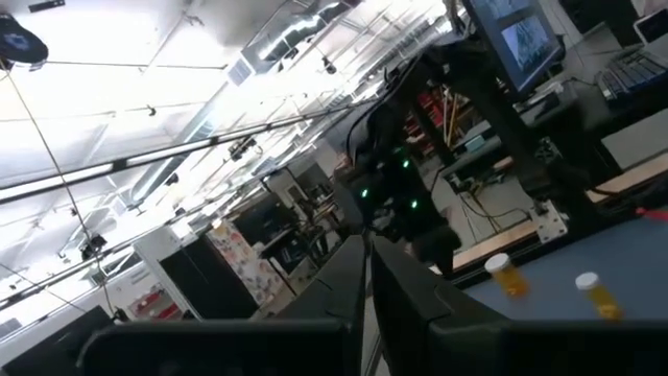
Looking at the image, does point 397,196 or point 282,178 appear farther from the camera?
point 282,178

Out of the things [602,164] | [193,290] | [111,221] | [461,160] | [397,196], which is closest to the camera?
[397,196]

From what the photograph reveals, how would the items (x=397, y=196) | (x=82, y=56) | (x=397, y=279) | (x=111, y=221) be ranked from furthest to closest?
(x=111, y=221) > (x=82, y=56) > (x=397, y=196) > (x=397, y=279)

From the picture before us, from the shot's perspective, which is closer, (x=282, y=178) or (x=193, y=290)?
(x=193, y=290)

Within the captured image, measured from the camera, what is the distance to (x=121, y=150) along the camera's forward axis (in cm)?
400.6

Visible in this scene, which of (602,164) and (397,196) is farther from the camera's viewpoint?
(602,164)

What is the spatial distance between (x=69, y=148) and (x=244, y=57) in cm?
204.6

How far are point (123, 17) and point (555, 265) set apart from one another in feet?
10.907

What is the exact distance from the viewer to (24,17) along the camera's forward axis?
7.235 feet

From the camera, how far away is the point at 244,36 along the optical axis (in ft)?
12.511

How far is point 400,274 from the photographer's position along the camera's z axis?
7.6 cm

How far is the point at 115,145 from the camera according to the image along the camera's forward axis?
3.875 metres

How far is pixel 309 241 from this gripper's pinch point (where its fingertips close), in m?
4.233

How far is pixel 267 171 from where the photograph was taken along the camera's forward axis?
488.2 cm

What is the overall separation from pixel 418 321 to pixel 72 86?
380.2 centimetres

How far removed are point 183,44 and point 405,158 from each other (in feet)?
11.721

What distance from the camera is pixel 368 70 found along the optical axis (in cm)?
487.1

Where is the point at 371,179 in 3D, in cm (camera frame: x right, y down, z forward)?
(4.7, -1.7, 47.1)

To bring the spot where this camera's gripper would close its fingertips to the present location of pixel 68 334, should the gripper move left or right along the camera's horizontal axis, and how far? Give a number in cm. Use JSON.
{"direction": "left", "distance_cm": 190.5}

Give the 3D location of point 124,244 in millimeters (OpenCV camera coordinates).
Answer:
(-2841, 719, 4485)

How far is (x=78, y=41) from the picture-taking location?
260.4cm

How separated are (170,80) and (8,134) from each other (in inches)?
57.42

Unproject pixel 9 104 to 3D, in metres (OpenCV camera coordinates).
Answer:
(-2.593, -0.683, 2.654)

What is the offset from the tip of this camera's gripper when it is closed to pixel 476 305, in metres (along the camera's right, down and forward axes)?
(0.016, 0.002, -0.047)

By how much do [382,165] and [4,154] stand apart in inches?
155.04

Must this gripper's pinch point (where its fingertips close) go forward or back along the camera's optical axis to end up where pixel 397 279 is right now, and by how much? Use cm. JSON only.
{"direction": "back", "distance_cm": 3.5}

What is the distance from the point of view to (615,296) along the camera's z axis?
0.460 m
